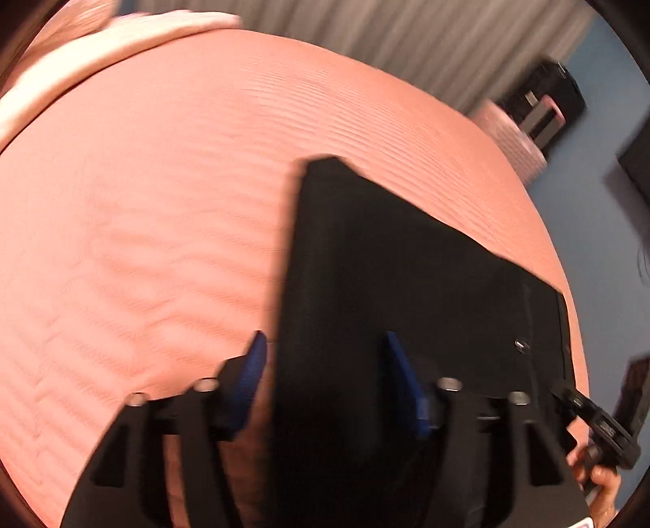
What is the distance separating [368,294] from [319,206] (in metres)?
0.094

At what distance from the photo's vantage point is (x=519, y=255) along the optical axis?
385mm

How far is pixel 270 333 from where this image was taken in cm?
15.9

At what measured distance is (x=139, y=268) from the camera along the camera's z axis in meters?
0.143

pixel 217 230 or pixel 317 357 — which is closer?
pixel 317 357

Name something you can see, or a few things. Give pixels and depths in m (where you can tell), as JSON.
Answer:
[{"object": "black pants", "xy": [406, 264]}, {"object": "bed", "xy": [141, 195], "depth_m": 0.169}, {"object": "dark bag", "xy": [544, 102]}]

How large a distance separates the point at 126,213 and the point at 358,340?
8.18 inches

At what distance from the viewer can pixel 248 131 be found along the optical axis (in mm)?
260

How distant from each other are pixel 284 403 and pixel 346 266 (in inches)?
4.24

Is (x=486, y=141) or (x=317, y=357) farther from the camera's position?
(x=486, y=141)

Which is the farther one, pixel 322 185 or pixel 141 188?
pixel 322 185

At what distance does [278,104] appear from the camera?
0.319 metres

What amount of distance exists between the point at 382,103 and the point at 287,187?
457 millimetres

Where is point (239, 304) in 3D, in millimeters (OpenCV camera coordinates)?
(-57, 21, 160)

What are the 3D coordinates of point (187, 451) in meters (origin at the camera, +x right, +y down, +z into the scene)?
(-0.036, 0.047, 0.046)

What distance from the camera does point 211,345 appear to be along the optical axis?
0.460 ft

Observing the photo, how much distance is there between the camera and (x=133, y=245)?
0.148 metres

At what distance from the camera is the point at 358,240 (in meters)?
0.210
